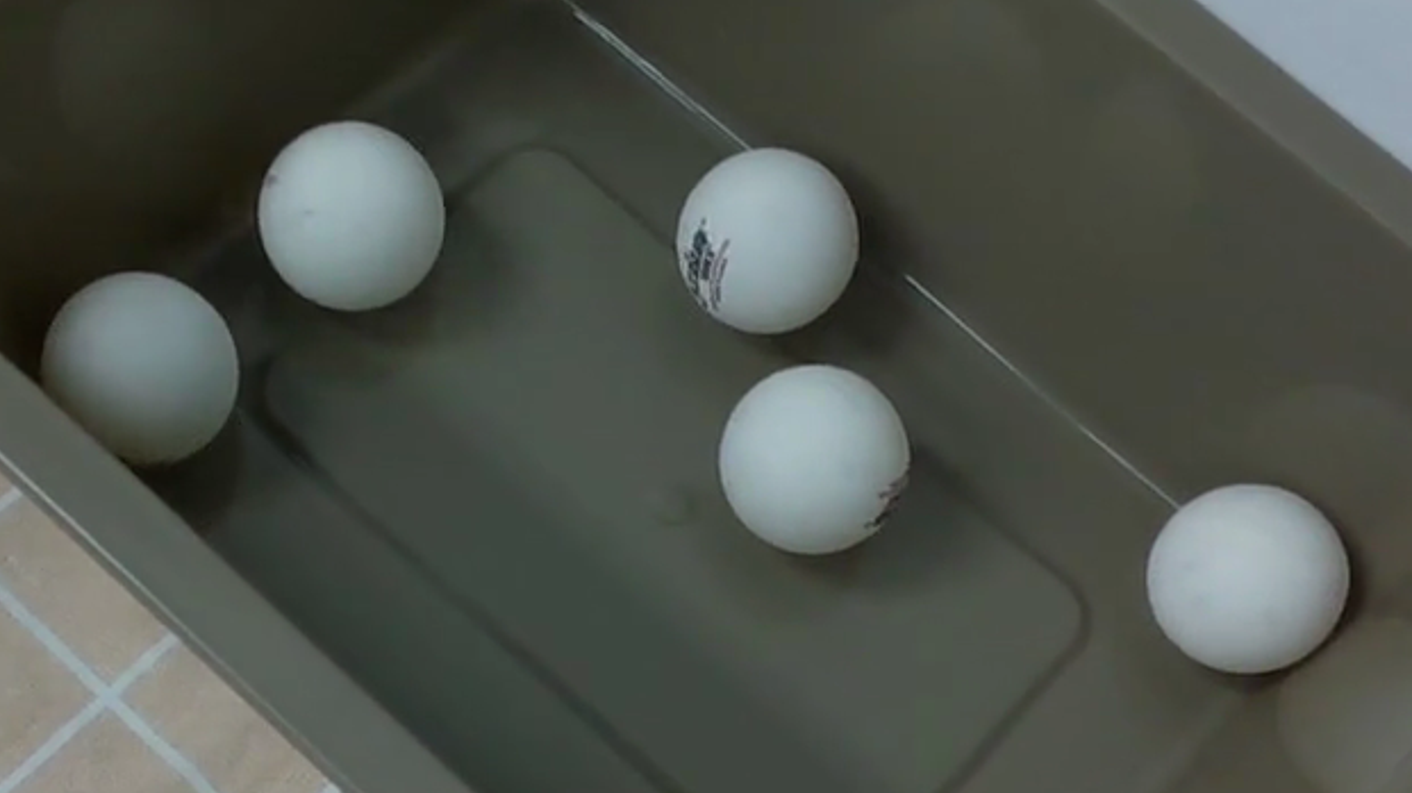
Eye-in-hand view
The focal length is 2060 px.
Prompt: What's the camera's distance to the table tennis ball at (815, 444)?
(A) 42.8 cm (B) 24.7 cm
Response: A

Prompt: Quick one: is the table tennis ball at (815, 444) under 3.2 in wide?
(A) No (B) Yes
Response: B

